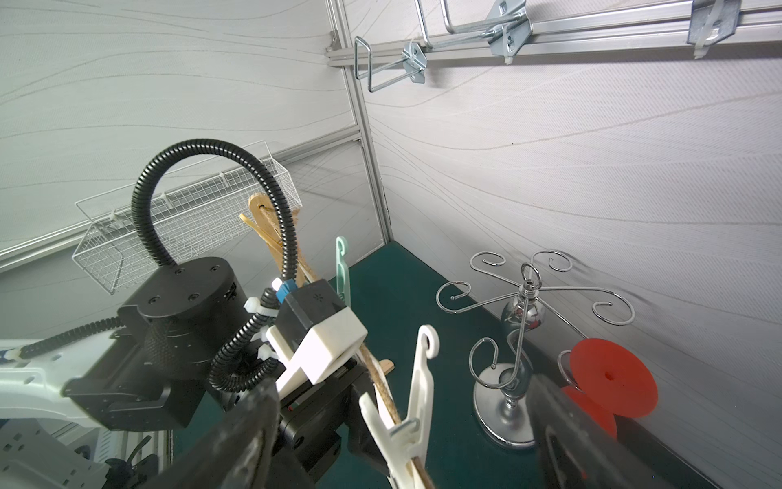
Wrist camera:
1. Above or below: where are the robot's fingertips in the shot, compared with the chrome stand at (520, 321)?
Below
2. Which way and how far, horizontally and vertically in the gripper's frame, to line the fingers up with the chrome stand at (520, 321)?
Right by 6.6 inches, down by 7.3 inches
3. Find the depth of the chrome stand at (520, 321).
15.4 inches
